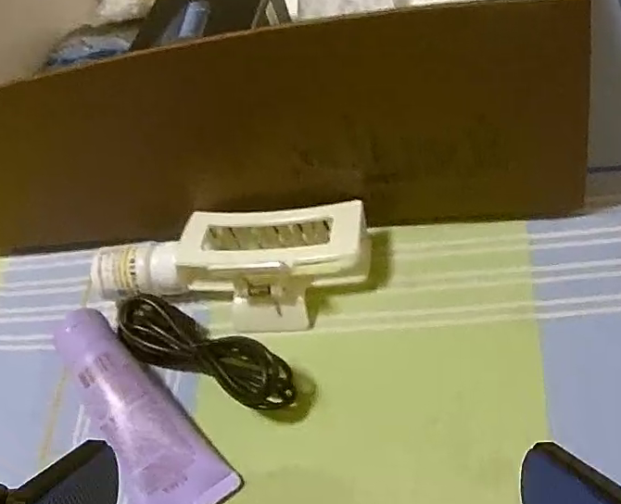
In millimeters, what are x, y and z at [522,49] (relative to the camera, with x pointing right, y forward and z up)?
(73, 227, 71)

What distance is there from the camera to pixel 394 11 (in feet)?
0.731

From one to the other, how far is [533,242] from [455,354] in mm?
64

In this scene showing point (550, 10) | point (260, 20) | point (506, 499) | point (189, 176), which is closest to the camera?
point (550, 10)

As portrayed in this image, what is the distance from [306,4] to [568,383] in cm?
26.8

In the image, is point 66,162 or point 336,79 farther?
point 66,162

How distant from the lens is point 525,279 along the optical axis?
288 mm

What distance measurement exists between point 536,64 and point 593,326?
109mm

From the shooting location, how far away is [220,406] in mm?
293

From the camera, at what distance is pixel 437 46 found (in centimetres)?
23.2

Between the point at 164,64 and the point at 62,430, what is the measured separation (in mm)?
176

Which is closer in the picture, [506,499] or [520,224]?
[506,499]

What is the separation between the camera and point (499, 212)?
0.997 feet

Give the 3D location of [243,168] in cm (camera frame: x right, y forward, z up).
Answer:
(-2.9, 30.2, 3.7)

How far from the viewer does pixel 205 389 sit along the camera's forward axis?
11.82 inches

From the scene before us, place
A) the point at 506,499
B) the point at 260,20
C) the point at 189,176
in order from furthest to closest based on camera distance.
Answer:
the point at 260,20 > the point at 189,176 > the point at 506,499

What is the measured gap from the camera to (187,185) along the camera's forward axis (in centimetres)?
31.5

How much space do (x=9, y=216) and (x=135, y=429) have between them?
152mm

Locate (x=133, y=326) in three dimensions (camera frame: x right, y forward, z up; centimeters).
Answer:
(-8.0, 30.8, -3.3)

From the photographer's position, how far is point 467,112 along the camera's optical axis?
25.7 centimetres

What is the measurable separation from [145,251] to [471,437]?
0.562ft

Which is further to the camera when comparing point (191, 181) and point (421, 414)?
point (191, 181)

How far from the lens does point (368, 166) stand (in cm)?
29.0
